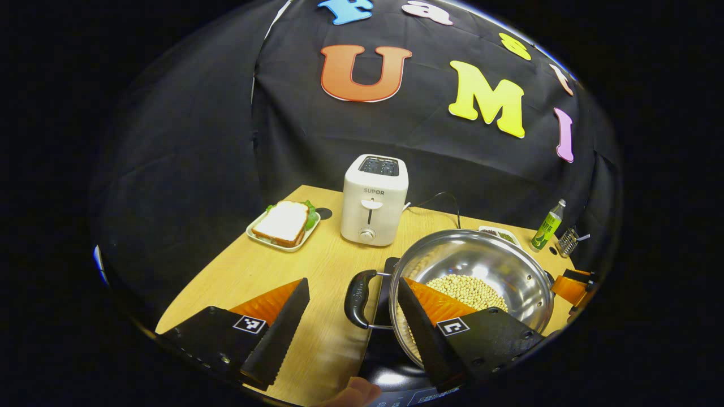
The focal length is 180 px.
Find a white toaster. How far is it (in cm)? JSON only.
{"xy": [375, 177], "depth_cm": 31.3}
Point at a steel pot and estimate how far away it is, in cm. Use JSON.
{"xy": [464, 252], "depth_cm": 23.7}
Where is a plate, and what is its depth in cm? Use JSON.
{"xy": [307, 232], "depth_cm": 35.3}
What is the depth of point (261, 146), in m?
0.550
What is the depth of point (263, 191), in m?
0.625
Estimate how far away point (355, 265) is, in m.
0.304
